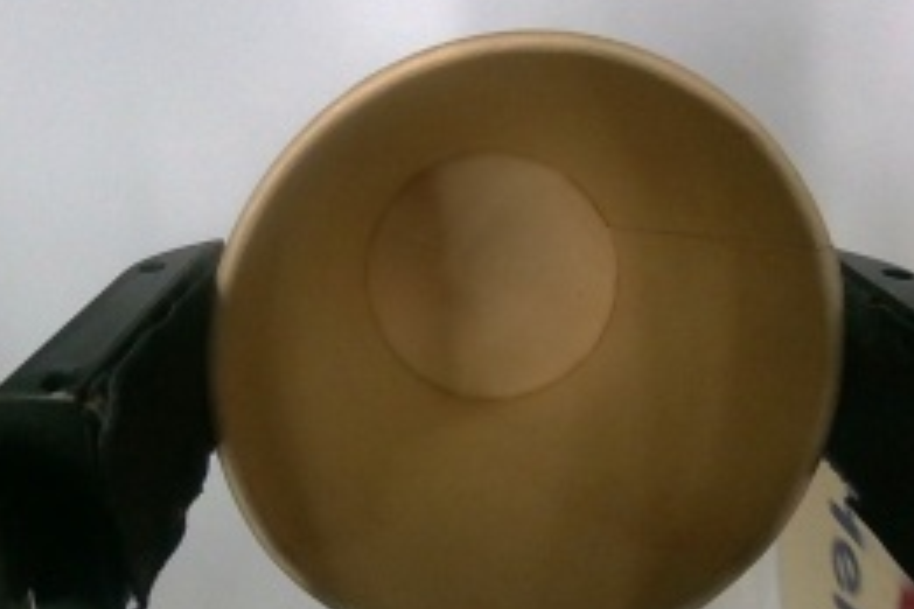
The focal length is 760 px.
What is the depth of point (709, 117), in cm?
8.0
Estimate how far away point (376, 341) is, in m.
0.157
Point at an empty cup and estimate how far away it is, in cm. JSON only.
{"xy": [516, 362], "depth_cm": 16.3}
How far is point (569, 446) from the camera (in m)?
0.130
